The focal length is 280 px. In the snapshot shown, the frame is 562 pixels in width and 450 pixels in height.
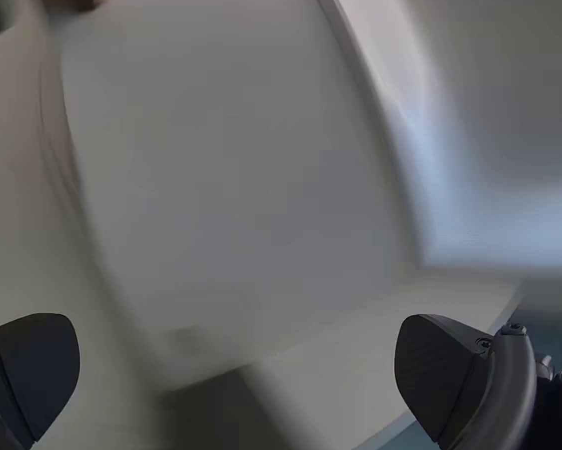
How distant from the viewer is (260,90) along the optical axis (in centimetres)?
153.1

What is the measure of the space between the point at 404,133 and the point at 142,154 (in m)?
1.70

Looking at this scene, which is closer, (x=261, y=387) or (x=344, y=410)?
(x=344, y=410)

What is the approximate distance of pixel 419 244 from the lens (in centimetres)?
186.9

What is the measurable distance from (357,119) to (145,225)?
58.63 inches

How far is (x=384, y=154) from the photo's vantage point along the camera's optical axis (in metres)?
1.86

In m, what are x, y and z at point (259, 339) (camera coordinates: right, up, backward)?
(-0.103, -0.653, -1.543)

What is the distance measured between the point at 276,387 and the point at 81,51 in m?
2.10

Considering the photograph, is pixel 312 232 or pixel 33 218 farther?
pixel 312 232

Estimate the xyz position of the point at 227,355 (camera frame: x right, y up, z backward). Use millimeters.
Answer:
(-272, -734, -1476)

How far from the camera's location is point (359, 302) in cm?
179.1

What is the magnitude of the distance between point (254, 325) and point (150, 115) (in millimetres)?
1276

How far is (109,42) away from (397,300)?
2396 mm

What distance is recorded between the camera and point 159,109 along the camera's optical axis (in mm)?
1309

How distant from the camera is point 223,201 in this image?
57.30 inches

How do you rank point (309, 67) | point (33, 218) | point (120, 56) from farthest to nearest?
point (309, 67)
point (120, 56)
point (33, 218)

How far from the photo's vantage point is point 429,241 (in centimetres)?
188.1

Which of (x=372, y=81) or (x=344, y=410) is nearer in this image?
(x=344, y=410)

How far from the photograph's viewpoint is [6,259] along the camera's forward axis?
430 mm

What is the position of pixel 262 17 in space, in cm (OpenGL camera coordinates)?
(-7.8, 136.4, -153.8)

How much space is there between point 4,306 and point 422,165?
229.4 centimetres

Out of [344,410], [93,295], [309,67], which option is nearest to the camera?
[93,295]

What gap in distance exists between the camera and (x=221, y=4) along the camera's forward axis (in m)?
1.42
